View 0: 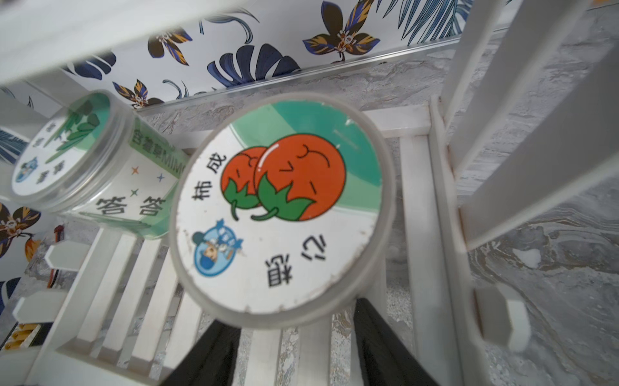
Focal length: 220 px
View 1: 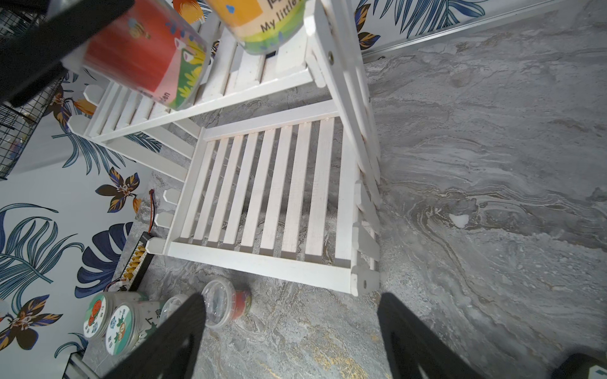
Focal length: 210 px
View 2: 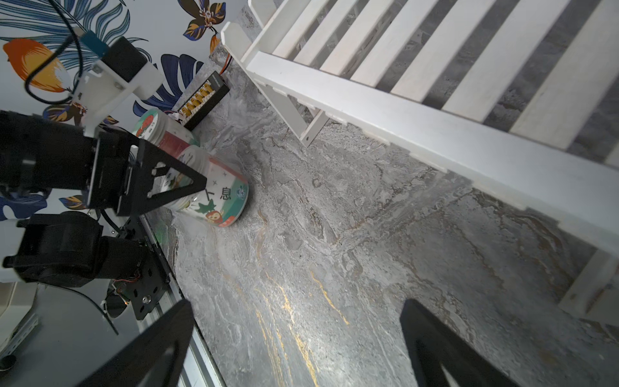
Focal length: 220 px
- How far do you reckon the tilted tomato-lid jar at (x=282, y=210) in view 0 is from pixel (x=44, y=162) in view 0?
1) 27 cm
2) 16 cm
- 2)
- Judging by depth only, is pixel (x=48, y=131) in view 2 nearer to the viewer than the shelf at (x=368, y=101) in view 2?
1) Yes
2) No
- 2)
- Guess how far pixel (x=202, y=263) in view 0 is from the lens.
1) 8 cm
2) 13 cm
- 1)
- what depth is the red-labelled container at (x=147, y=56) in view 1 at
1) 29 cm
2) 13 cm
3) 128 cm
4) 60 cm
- 2)
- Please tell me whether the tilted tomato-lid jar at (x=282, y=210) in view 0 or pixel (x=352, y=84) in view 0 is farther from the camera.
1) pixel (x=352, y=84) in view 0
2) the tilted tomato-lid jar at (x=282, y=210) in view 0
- 1)
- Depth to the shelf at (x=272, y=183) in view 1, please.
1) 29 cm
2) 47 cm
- 1)
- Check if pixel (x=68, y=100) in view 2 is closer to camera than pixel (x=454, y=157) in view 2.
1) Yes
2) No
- 2)
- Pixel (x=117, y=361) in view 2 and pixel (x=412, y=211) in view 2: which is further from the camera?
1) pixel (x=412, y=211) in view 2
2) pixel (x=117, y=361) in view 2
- 1)
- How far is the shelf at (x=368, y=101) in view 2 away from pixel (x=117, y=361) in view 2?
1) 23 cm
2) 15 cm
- 2)
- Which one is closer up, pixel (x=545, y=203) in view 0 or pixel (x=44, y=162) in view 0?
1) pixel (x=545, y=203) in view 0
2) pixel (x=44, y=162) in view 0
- 1)
